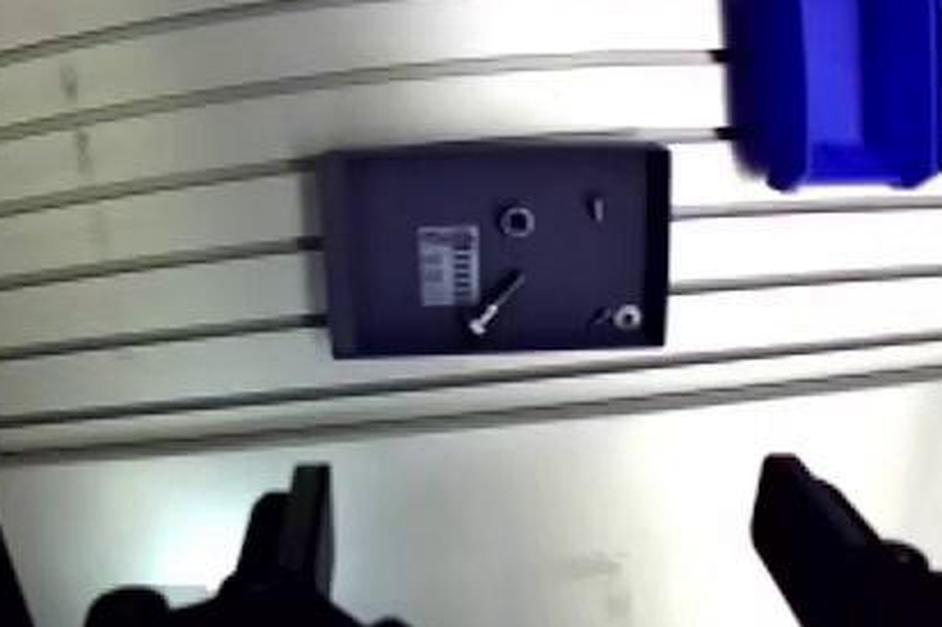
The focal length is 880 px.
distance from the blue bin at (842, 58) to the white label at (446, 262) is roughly 298 mm
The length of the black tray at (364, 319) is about 212 mm.
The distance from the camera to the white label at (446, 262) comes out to 541 mm.
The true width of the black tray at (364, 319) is 131 mm.
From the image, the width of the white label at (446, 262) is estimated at 37 mm.
